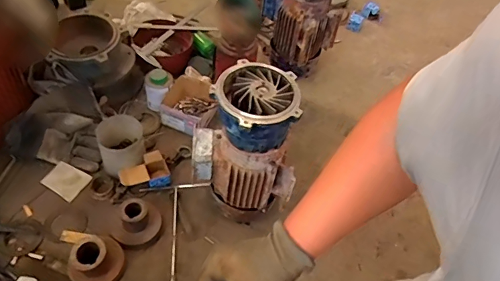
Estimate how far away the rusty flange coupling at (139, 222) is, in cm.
97.9
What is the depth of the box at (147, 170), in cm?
108.5
